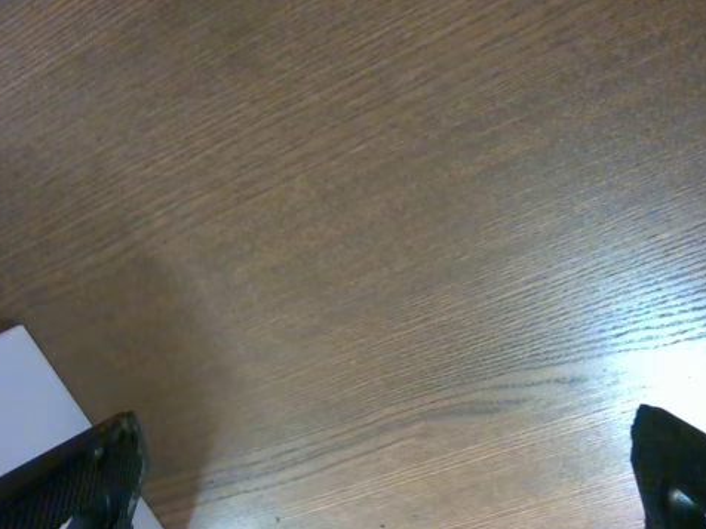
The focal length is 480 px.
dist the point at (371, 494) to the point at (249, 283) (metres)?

0.156 metres

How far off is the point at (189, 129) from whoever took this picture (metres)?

0.253 metres

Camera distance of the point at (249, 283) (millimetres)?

274 millimetres

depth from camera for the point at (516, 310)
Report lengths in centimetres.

25.7 centimetres

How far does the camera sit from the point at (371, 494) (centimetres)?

30.6 centimetres

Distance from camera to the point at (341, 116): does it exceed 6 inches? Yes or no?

Yes

